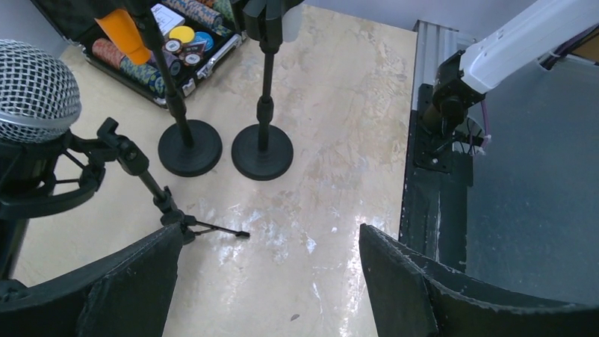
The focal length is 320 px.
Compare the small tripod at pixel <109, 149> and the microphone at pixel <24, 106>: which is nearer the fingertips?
The microphone.

